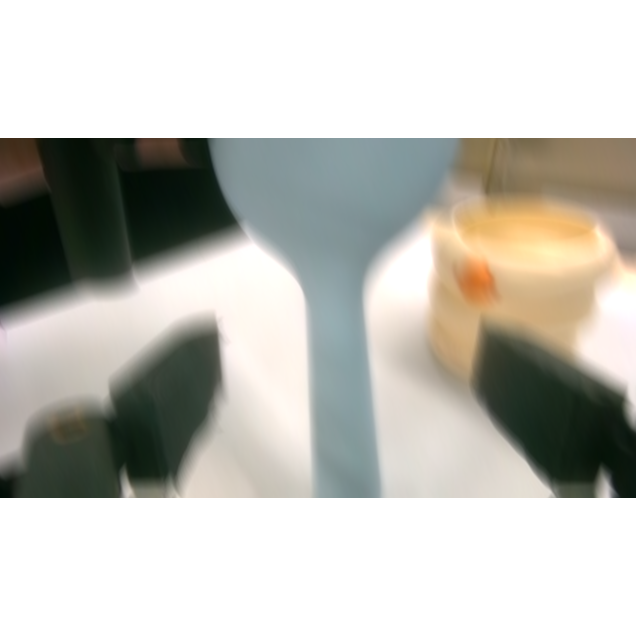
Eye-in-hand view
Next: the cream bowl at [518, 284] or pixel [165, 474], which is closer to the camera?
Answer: pixel [165, 474]
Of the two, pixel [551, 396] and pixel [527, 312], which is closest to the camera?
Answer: pixel [551, 396]
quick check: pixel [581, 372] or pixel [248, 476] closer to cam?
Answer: pixel [581, 372]
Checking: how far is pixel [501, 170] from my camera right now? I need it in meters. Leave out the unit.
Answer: 1.414
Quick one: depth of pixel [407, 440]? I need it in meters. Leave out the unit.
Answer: 0.207
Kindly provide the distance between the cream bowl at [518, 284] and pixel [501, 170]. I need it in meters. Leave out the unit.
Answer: 1.550
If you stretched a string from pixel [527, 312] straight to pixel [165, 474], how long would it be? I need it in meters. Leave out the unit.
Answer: 0.202
